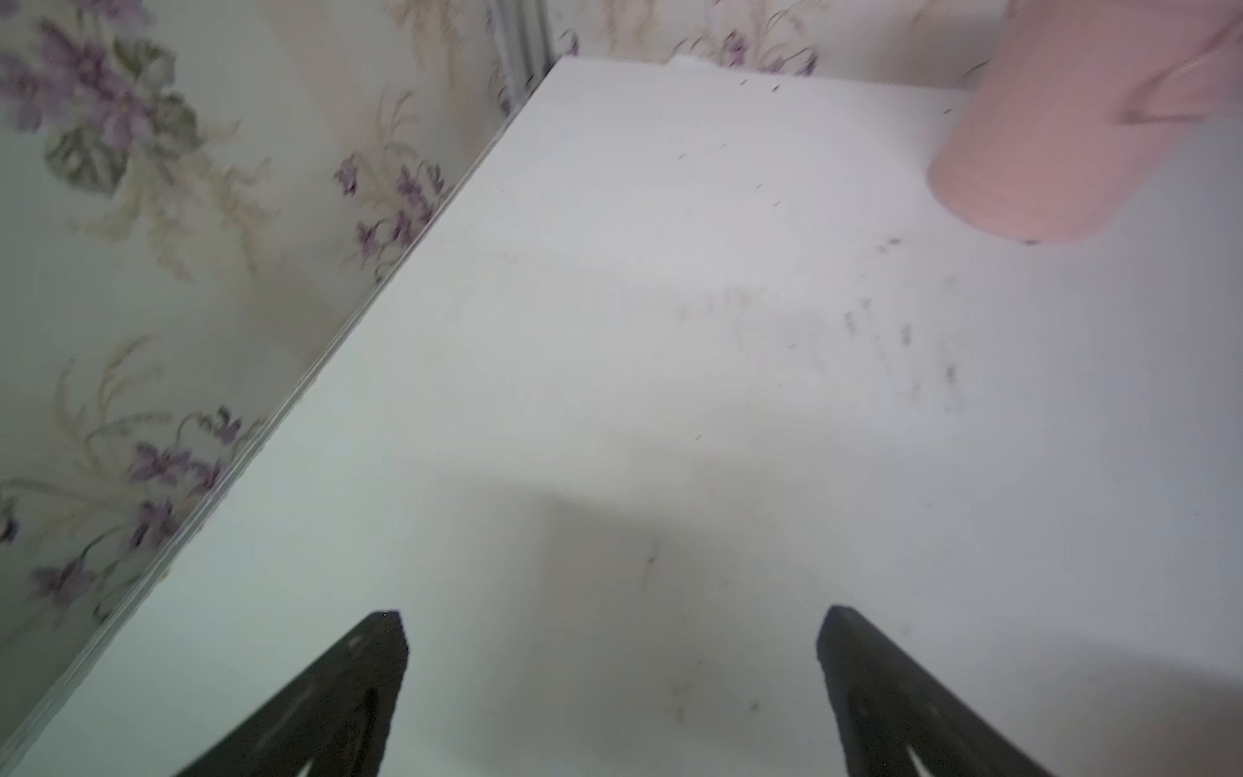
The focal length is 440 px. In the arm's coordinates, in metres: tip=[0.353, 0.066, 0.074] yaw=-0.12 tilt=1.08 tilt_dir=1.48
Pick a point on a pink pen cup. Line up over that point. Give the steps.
Pink pen cup: at (1076, 134)
Spot straight below the gripper: (626, 659)
Offset right in the picture: about 0.209 m
Offset up in the picture: about 0.184 m
Picture right, in the arm's axes = (cos(yaw), sin(yaw)) = (cos(-0.12), sin(-0.12)) = (0.993, -0.120)
Picture up, in the arm's axes = (-sin(yaw), cos(yaw)) = (0.120, 0.993)
Move = offset right * picture right + offset up * picture up = 0.209 * (0.993, -0.120) + 0.184 * (0.120, 0.993) = (0.230, 0.158) m
Goal = tip + move = (0.353, 0.066) + (0.230, 0.158) = (0.583, 0.224) m
Length of the move = sqrt(0.230^2 + 0.158^2) = 0.279 m
Lined up to begin with (within 0.02 m)? 0.279 >= 0.02, so no
